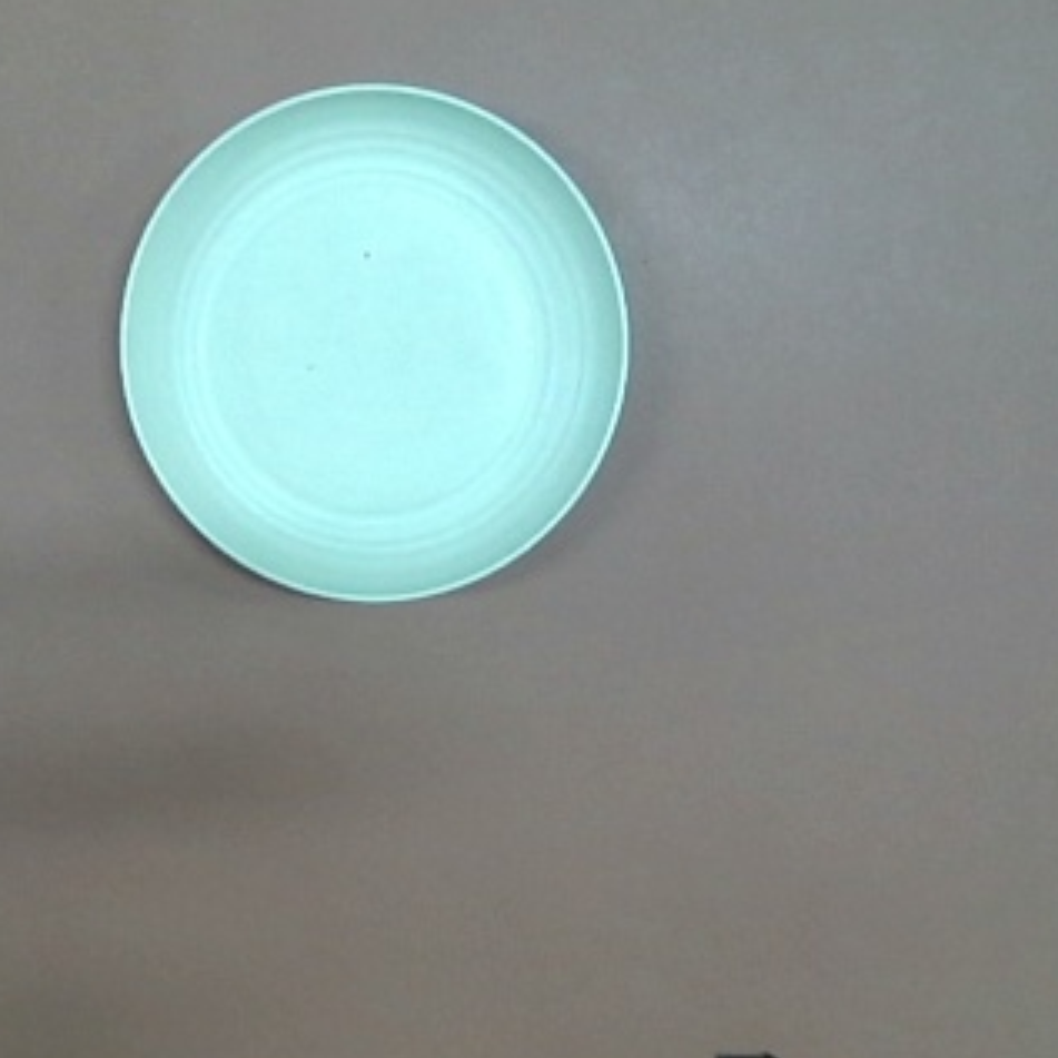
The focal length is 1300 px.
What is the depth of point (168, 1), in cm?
56.4
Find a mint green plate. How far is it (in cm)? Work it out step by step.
Position in the image: (378, 298)
Endpoints: (373, 88), (373, 599)
Apparent size = 599 - 88 = 511 px
True size ≈ 22.5 cm
Distance from the camera = focal length · true size / apparent size = 1300 · 22.5 / 511 = 57.2 cm
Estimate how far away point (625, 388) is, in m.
0.60
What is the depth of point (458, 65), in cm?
57.0
